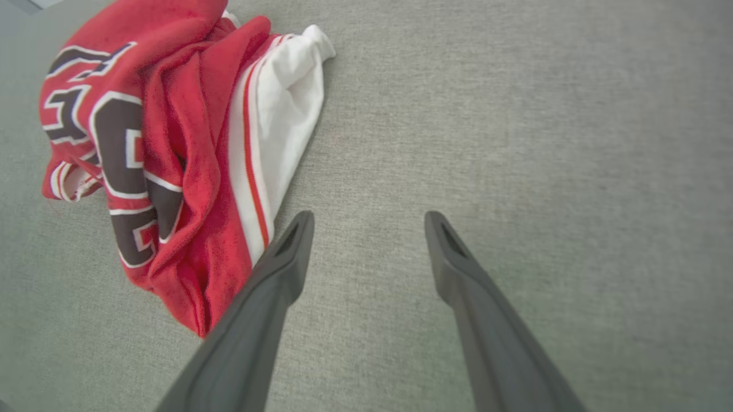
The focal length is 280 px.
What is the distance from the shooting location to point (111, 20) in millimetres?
130

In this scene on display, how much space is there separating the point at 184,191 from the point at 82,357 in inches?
6.80

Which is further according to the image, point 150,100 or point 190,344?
point 190,344

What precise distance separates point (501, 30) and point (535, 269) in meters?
0.145

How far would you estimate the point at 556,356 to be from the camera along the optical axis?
0.121m

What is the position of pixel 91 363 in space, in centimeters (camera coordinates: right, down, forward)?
(-19.0, 11.3, 18.2)

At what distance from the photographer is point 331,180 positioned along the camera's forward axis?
0.541ft

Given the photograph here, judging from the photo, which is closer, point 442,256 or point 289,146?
point 442,256

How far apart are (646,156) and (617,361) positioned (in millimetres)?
99

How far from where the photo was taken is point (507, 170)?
144mm

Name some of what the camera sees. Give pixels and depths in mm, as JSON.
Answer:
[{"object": "garment", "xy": [171, 143], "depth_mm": 128}]

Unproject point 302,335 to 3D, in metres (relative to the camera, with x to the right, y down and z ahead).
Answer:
(-0.033, 0.072, 0.148)

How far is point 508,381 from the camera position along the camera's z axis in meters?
0.054

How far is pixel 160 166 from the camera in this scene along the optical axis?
124mm

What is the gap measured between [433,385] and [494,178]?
0.106 meters

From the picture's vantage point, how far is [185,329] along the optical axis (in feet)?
0.551

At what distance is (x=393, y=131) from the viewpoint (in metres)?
0.164

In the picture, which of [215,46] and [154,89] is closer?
[154,89]
